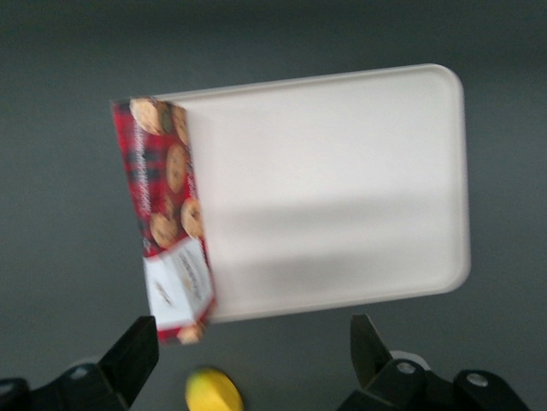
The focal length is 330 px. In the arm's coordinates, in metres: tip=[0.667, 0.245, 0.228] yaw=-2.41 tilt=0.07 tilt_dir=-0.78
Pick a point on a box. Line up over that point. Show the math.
Box: pixel (165, 216)
Going straight down, the gripper lands at: (265, 235)
Error right in the picture: about -0.094 m
Error up in the picture: about 0.031 m
Picture right, in the arm's axes = (cos(yaw), sin(yaw)) = (cos(-2.41), sin(-2.41)) = (-0.744, -0.668)
Picture up, in the arm's axes = (-sin(yaw), cos(yaw)) = (0.668, -0.744)
Move = error right * picture right + error up * picture up = -0.094 * (-0.744, -0.668) + 0.031 * (0.668, -0.744) = (0.091, 0.040) m
Goal = tip + move = (0.667, 0.245) + (0.091, 0.040) = (0.758, 0.285) m
Distance to move = sqrt(0.091^2 + 0.040^2) = 0.099 m
Lined up before moving (within 0.02 m)? 0.099 >= 0.02, so no
